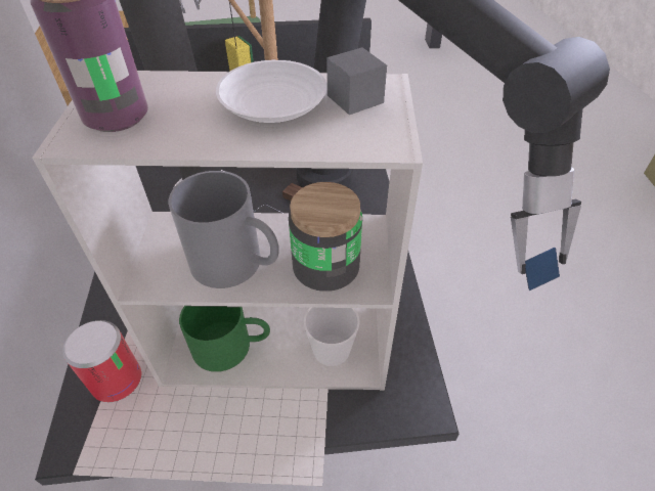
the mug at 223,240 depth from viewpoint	54.3cm
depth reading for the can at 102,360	65.8cm
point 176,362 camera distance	76.7cm
